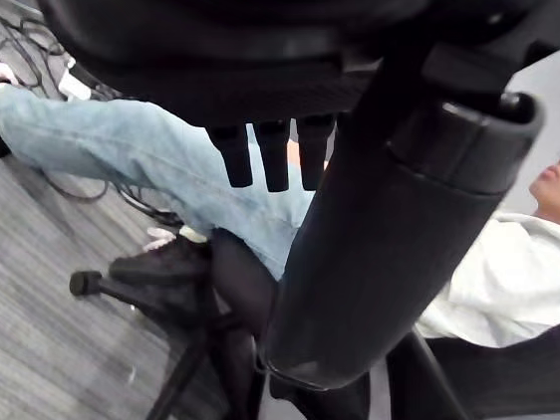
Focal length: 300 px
Measure how far the surface at column 120, row 385 and the surface at column 211, row 231 are from each other. (Unit: centimetres) No need to be exact.
Answer: 52 centimeters
Give me the range from the camera to the surface at column 92, row 148. (Unit: centimetres) No need to be exact.
Answer: 55 centimeters
Find the distance between the surface at column 20, row 105 and the camera. (Unit: centimetres) No need to be exact.
Answer: 58 centimeters
Does the surface at column 38, row 257 lie beyond 40 centimeters of the camera?
Answer: yes
what depth is the surface at column 288, row 106 at
(Unit: centimetres) No need to be exact.
Answer: 7 centimeters
For this image, determine the depth of the surface at column 555, row 38. (Unit: centimetres) No need to be exact.
Answer: 4 centimeters
What's the distance from my viewpoint to the surface at column 211, row 231? (Unit: centimetres) No need to be exact.
Answer: 50 centimeters
How much distance separates the camera from the surface at column 120, row 385? (Unit: centimetres) No need to be exact.
Answer: 73 centimeters
